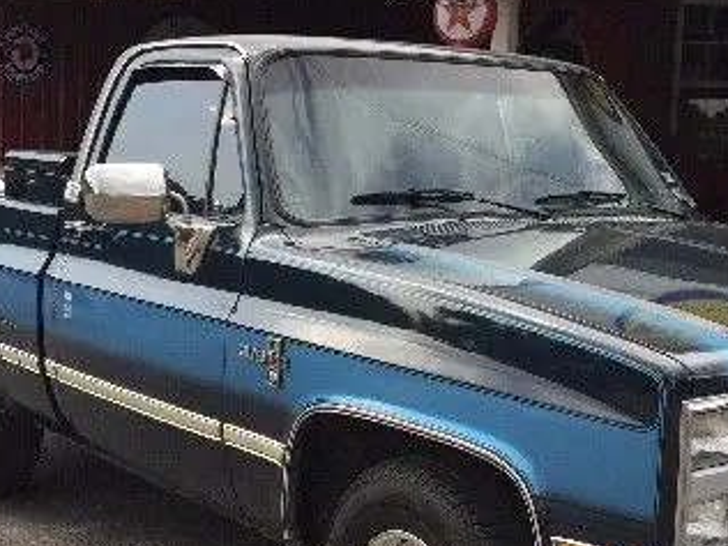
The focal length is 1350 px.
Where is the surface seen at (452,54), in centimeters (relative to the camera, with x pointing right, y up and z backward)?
(30, 73, -452)

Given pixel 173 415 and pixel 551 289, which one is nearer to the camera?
pixel 551 289

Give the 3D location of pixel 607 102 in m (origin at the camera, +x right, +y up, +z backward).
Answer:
(0.88, 0.62, -4.84)

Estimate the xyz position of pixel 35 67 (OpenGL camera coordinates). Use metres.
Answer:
(-3.24, 2.03, -13.76)

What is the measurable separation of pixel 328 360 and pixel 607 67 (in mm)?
9699

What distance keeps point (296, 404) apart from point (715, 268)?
1.18 meters

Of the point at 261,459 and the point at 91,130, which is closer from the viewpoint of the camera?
the point at 261,459

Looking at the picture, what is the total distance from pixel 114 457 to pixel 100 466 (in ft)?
6.05

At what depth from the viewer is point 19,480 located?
5.84 meters

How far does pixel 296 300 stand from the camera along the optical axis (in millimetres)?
3626

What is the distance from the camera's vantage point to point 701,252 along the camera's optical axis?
3778 mm

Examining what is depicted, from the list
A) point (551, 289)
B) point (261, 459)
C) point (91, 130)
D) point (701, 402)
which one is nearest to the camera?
point (701, 402)

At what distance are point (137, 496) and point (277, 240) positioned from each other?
256 cm

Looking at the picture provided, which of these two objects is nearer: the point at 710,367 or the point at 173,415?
the point at 710,367

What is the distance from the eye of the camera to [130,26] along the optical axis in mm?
14579

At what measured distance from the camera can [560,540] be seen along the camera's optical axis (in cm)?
286

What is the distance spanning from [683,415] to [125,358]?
2.20 m

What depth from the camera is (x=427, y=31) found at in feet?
46.2

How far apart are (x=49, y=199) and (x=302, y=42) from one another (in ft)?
4.87

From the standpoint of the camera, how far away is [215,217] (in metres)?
4.10

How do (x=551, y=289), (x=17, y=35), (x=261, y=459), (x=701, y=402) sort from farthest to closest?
(x=17, y=35), (x=261, y=459), (x=551, y=289), (x=701, y=402)

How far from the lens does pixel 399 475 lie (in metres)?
3.29

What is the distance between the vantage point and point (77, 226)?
4.78m
